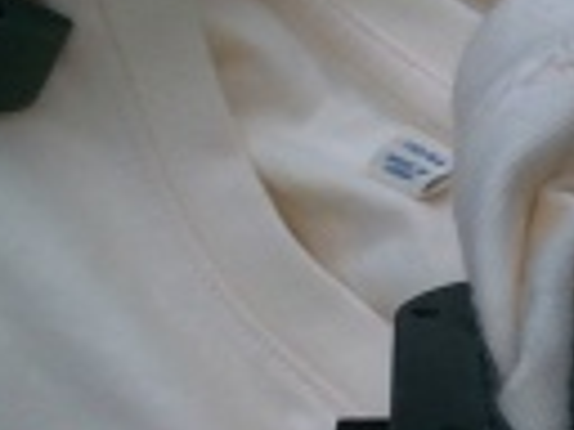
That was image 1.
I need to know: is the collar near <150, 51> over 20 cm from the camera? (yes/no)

No.

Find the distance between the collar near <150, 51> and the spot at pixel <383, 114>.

Looks like 4.2 cm.

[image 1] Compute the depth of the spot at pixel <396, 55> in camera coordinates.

The depth is 17.5 cm.

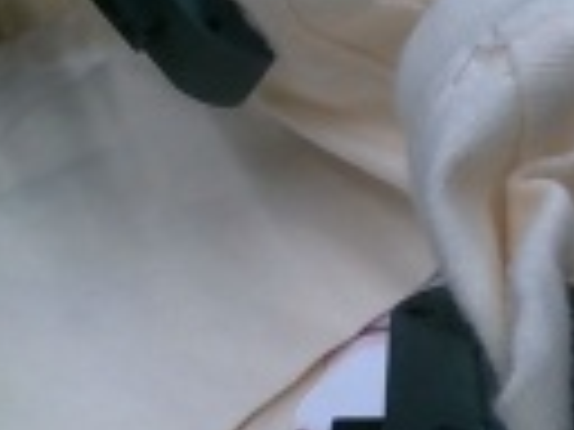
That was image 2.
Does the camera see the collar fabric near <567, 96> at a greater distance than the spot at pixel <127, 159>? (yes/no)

No.

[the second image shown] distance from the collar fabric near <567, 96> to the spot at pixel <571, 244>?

About 1.6 cm apart.

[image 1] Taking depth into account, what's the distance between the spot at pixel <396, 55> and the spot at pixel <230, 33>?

2.9 cm or so.

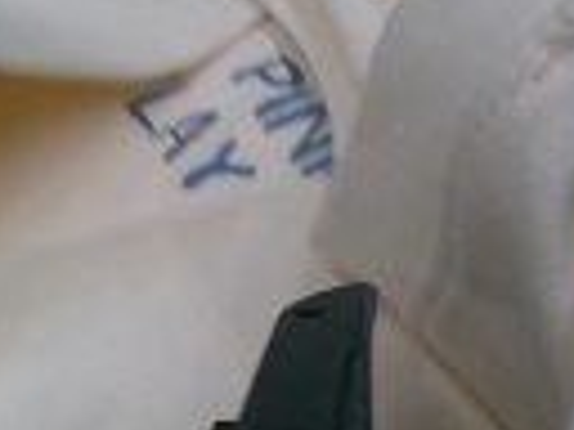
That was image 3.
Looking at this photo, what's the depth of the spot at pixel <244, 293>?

12.4 cm, roughly.

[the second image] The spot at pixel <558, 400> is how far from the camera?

That's 8.8 cm.

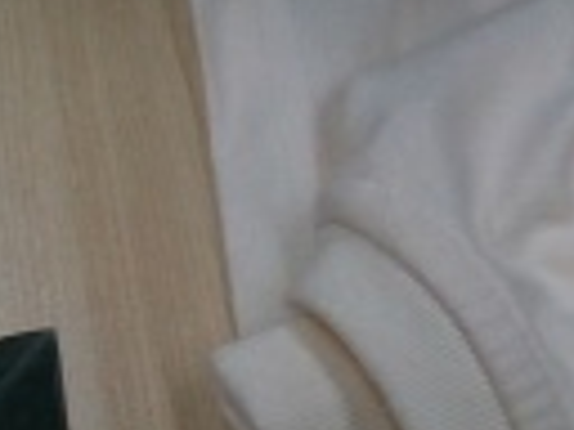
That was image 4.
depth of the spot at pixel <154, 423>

That's 14.2 cm.

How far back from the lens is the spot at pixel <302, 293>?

It's 14.1 cm away.

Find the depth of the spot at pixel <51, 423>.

I'd estimate 8.6 cm.

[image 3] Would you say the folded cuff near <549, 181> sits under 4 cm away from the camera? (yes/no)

No.

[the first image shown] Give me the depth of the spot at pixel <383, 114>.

Looks like 17.7 cm.

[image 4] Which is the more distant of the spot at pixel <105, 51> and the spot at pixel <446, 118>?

The spot at pixel <105, 51>, it's more distant.

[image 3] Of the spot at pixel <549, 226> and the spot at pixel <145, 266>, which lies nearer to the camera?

I'd say the spot at pixel <549, 226>.

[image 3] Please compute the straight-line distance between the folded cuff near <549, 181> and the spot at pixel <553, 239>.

I'd say 0.6 cm.

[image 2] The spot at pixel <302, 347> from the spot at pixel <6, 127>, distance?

roughly 11.6 cm

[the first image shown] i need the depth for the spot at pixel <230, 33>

Approximately 17.6 cm.

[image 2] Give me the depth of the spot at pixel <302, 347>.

Roughly 20.0 cm from the viewpoint.

